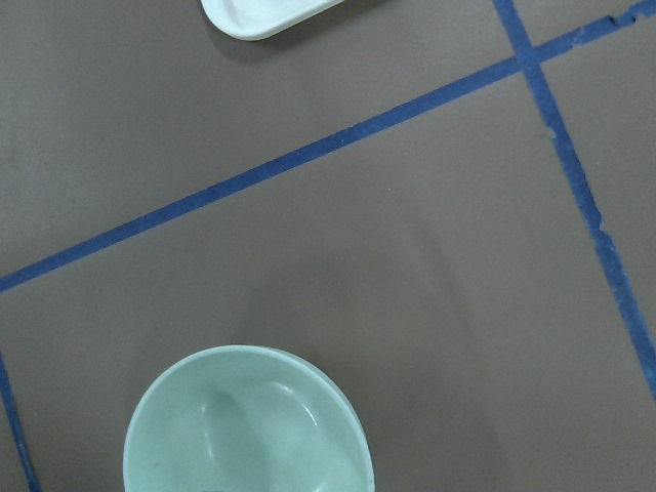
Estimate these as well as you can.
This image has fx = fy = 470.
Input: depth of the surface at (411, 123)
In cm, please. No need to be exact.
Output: 28
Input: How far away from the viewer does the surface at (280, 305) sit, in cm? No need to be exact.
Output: 30
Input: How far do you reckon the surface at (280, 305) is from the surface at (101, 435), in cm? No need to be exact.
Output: 15
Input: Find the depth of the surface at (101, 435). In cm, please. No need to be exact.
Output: 32
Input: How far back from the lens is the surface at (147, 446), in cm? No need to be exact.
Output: 27
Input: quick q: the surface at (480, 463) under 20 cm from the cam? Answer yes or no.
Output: No
